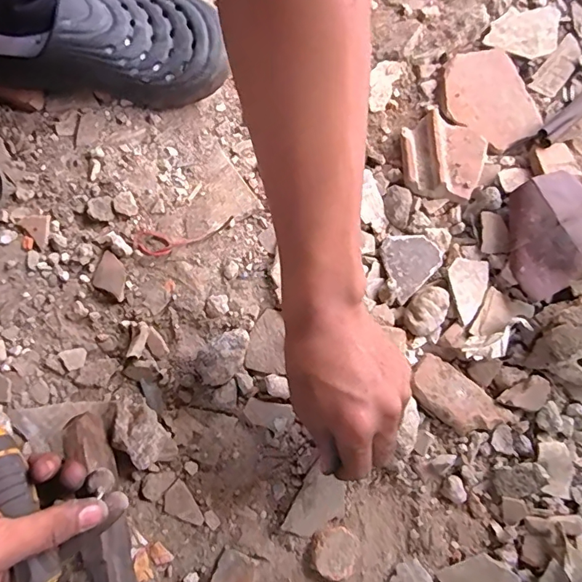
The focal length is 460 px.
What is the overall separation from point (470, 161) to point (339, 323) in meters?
0.25

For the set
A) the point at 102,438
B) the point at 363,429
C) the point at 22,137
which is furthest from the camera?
the point at 22,137

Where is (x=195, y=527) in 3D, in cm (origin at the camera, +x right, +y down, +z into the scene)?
(-8.1, 19.9, 38.5)

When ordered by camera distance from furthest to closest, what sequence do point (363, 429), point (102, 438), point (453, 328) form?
1. point (453, 328)
2. point (102, 438)
3. point (363, 429)

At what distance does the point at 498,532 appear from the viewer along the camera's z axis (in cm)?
38.7

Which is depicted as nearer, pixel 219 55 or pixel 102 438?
pixel 102 438

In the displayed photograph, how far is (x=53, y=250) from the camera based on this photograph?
1.451ft

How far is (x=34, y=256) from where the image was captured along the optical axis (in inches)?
17.25

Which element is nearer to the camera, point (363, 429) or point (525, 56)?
point (363, 429)

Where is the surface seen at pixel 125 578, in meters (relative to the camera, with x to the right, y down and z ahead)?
(-0.125, 0.216, 0.343)

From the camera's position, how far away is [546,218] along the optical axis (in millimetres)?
420

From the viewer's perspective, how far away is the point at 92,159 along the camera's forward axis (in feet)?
1.53

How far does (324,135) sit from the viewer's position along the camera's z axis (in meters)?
0.26

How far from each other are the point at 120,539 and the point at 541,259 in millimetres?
423

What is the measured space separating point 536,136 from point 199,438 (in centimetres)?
44.0

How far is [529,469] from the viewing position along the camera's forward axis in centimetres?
38.6

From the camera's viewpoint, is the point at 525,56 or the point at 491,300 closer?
the point at 491,300

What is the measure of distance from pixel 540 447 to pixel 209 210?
366mm

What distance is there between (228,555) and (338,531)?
9.2 cm

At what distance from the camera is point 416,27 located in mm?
499

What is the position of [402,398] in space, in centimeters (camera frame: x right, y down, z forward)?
(7.4, 7.3, 31.1)

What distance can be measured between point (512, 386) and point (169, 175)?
37.9 centimetres

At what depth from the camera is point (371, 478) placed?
1.316 ft
